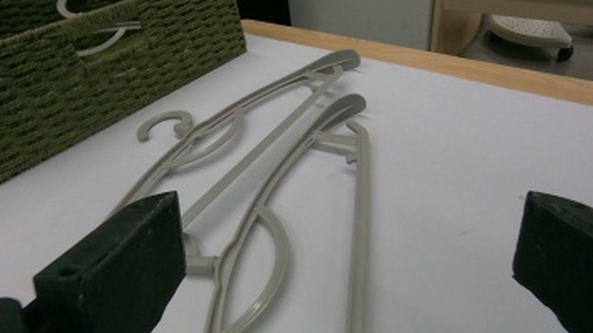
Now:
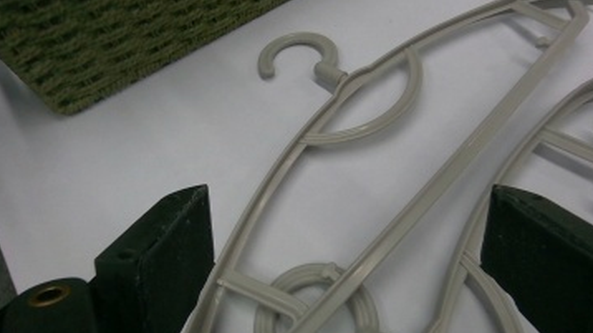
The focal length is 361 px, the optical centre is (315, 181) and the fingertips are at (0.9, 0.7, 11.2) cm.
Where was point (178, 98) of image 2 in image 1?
[77, 164]
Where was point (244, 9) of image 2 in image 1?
[128, 103]
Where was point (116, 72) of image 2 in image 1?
[29, 151]
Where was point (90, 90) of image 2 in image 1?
[8, 166]
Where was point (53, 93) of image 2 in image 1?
out of view
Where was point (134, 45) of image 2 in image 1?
[43, 132]
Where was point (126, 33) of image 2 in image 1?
[36, 124]
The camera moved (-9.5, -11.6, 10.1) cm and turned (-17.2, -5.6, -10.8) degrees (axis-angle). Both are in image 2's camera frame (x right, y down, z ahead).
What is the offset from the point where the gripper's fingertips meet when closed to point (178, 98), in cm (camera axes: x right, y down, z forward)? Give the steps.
Same point in image 1: (77, 164)
Lens distortion: small
With the camera's turn undone = (77, 164) rotated by (17.2, 5.6, 10.8) degrees = (126, 12)
Parallax in y = 12 - 98 = -86 px
Pixels from centre = 12 - 181 = -169 px
Depth = (focal length * move down - pixels from centre * move ahead) / parallax = (361 * (-11.6) - (-169) * 10.1) / (-86) = (-4187.6 - (-1706.9)) / (-86) = -2480.7 / (-86) = 28.8 cm
Right of the camera = (x - centre x) * depth / focal length = (178 - 315) * 28.8 / 361 = -10.9 cm
Down from the camera = (y - centre y) * depth / focal length = (98 - 181) * 28.8 / 361 = -6.6 cm
Offset = (right, down, depth) - fingertips = (-10.9, -6.6, 28.8) - (0.9, 0.7, 11.2) = (-11.8, -7.3, 17.6) cm
Between the fingers? no
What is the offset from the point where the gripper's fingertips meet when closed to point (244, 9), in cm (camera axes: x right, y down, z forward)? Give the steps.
Same point in image 1: (128, 103)
Lens distortion: small
With the camera's turn undone = (128, 103) rotated by (17.2, 5.6, 10.8) degrees = (179, -50)
Parallax in x = 179 - 244 = -65 px
Pixels from centre = 179 - 315 = -136 px
Depth = (focal length * move right - pixels from centre * move ahead) / parallax = (361 * (-9.5) - (-136) * 10.1) / (-65) = (-3429.5 - (-1373.6)) / (-65) = -2055.9 / (-65) = 31.6 cm
Right of the camera ≈ -6.3 cm
Down from the camera ≈ -15.3 cm
Offset = (right, down, depth) - fingertips = (-6.3, -15.3, 31.6) - (0.9, 0.7, 11.2) = (-7.2, -16.0, 20.4) cm
Between the fingers? no
